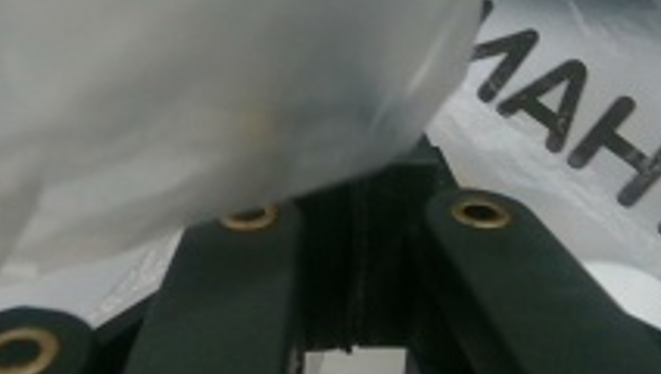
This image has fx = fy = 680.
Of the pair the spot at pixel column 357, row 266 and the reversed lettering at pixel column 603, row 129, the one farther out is the reversed lettering at pixel column 603, row 129.
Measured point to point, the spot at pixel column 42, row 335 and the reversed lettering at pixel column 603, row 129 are 0.219 m apart.
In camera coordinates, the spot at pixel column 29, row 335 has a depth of 0.061 m.
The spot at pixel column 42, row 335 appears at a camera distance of 0.061 m.
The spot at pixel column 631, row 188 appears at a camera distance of 0.245 m.
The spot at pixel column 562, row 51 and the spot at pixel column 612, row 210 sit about 0.061 m from each other.
